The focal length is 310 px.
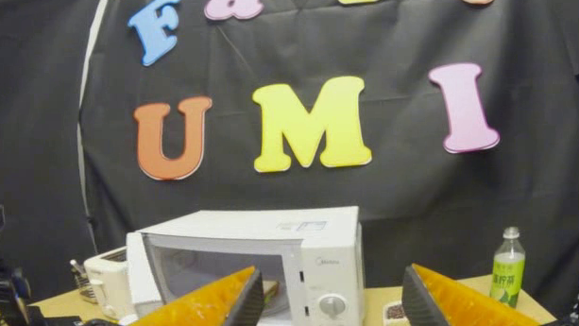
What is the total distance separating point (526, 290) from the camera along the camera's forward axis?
2.158 feet

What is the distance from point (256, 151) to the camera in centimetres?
90.1

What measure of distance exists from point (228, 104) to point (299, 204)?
42.0cm

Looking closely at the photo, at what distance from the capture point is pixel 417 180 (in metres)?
0.761

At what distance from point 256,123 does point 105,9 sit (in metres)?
1.052

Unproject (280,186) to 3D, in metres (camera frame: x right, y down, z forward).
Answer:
(-0.028, 0.078, 0.876)

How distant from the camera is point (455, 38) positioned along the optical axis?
2.475 feet

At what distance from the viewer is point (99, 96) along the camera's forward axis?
40.42 inches

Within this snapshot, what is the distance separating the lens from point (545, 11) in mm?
635

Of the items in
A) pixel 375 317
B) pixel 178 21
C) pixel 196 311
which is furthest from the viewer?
pixel 178 21

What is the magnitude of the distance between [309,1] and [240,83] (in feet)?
1.302

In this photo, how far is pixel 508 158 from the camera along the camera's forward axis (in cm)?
70.1

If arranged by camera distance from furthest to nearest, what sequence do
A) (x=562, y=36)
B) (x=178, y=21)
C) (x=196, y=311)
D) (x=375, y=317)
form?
(x=178, y=21) → (x=562, y=36) → (x=375, y=317) → (x=196, y=311)

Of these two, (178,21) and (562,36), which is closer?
(562,36)

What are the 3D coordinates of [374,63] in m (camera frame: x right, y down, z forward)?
(0.249, -0.337, 0.830)

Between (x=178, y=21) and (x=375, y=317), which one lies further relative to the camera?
(x=178, y=21)

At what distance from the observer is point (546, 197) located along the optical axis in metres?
0.660

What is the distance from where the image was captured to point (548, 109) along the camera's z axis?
65.9 centimetres

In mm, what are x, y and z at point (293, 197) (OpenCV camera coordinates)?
(10, 114, 863)

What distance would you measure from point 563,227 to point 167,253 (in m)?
1.121

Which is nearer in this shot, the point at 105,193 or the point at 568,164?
the point at 568,164

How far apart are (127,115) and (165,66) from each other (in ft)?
0.820

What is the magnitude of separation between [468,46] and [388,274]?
815 millimetres
